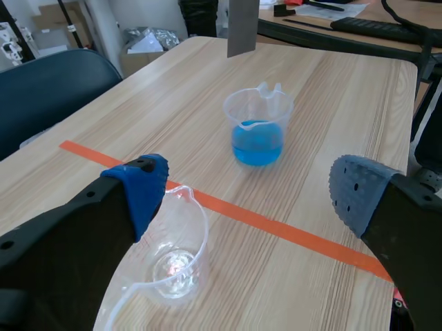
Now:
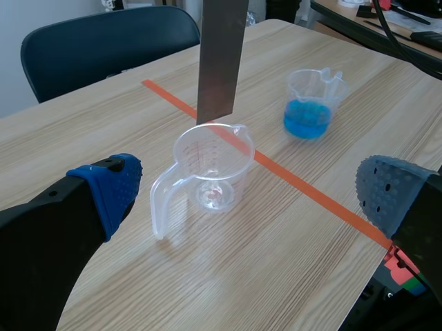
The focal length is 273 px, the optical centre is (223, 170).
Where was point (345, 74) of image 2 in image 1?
[282, 78]
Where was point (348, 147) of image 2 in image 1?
[311, 163]
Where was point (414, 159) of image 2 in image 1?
[380, 156]
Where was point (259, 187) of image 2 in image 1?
[227, 245]
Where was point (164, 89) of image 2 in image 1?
[88, 148]
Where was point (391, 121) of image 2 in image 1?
[343, 119]
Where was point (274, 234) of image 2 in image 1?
[261, 307]
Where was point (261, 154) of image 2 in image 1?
[218, 199]
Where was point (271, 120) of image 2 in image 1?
[219, 153]
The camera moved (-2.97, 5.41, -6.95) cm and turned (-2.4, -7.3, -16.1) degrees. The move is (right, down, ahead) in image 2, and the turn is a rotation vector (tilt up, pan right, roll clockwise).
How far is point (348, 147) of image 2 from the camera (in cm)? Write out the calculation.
In image 1: (311, 163)
Lens distortion: small
Without the rotation = (311, 163) rotated by (2.4, 7.3, 16.1) degrees = (351, 182)
Shift in y = 182 - 147 = 35 px
Pixels from centre = 182 - 170 = 12 px
Depth = (focal length × move down - pixels from centre × move ahead) / shift = (273 × 5.41 - 12 × (-6.95)) / 35 = (1476.93 - (-83.4)) / 35 = 1560.33 / 35 = 44.6 cm
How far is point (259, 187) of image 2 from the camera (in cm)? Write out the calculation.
In image 1: (227, 245)
Lens distortion: small
Without the rotation = (227, 245) rotated by (2.4, 7.3, 16.1) degrees = (242, 236)
Shift in y = 236 - 187 = 49 px
Pixels from centre = 236 - 170 = 66 px
Depth = (focal length × move down - pixels from centre × move ahead) / shift = (273 × 5.41 - 66 × (-6.95)) / 49 = (1476.93 - (-458.7)) / 49 = 1935.63 / 49 = 39.5 cm
